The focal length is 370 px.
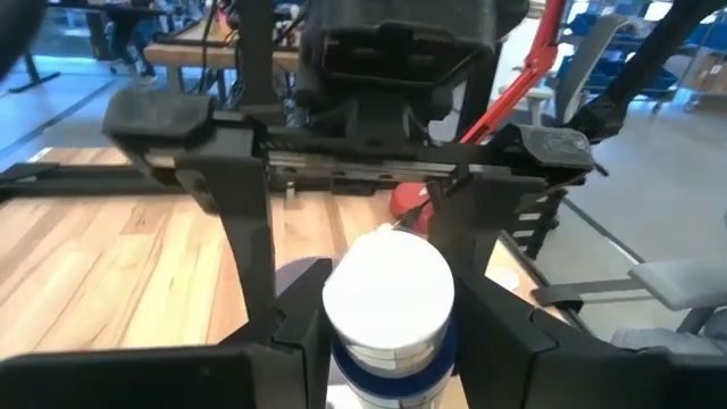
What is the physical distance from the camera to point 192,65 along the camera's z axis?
1.714 metres

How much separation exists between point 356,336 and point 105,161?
757mm

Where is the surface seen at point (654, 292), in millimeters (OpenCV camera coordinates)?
(508, 149, 639)

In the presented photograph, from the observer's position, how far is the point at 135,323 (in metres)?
0.374

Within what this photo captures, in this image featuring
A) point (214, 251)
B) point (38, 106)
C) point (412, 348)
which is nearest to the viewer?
point (412, 348)

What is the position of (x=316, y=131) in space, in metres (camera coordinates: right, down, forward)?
(-0.019, -0.030, 0.143)

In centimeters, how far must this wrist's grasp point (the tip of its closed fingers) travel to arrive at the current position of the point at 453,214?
5.5

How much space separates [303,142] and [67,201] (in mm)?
593

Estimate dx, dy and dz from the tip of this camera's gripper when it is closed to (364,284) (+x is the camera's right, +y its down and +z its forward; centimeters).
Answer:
(-1.1, -0.3, -3.1)

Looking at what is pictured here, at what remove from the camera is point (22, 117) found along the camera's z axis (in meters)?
2.809

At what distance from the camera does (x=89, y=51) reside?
363.8cm

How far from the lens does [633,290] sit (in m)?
1.743

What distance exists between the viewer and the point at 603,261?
1.926 m

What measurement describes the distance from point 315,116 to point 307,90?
0.010m

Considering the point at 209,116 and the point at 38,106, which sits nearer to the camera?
the point at 209,116

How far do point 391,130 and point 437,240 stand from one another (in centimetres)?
5.7

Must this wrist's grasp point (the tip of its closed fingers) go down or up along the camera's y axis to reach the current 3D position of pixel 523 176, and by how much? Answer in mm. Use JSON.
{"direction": "up", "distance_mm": 31}

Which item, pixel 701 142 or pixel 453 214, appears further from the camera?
pixel 701 142

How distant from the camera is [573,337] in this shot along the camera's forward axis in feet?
0.208

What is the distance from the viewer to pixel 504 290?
8.5cm

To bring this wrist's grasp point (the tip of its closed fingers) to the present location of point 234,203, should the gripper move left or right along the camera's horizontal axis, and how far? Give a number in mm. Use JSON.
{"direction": "left", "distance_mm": 55}

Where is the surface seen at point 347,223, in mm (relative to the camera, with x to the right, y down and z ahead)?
(-29, 23, 565)

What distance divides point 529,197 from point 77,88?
4505 mm

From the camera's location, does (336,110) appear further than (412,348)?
Yes

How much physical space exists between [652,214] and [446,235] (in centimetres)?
289.0

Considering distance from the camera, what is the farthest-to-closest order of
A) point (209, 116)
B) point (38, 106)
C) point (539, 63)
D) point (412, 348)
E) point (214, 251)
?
1. point (38, 106)
2. point (539, 63)
3. point (214, 251)
4. point (209, 116)
5. point (412, 348)

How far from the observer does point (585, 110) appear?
0.685 m
